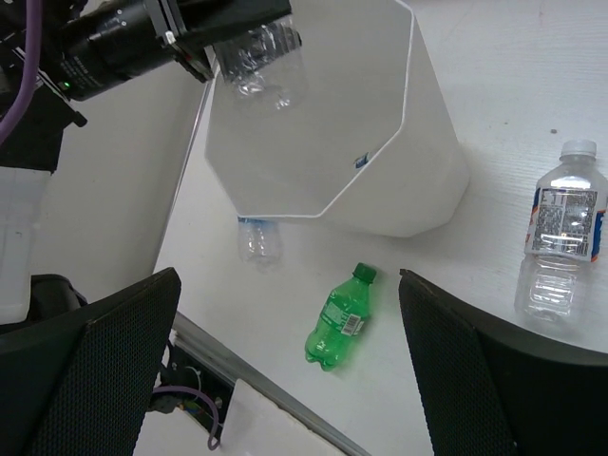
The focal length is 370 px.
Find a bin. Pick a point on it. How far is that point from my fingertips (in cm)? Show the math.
Where the fingertips would meet: at (288, 275), depth ~ 14.9 cm
Bin: at (380, 162), depth ~ 27.7 cm
Ahead = object depth - fingertip depth = 27.7 - 14.9 = 12.8 cm
Right of the fingertips ~ 6.3 cm
Down from the fingertips ~ -6.9 cm
Straight-line distance = sqrt(ahead**2 + right**2 + down**2) = sqrt(12.8**2 + 6.3**2 + (-6.9)**2) = 15.8 cm
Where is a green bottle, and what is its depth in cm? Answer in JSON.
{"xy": [340, 316], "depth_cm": 51.3}
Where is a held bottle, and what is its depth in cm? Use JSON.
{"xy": [259, 63], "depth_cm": 32.8}
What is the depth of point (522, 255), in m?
0.446
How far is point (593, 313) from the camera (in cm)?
39.8
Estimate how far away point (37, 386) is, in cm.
7.1
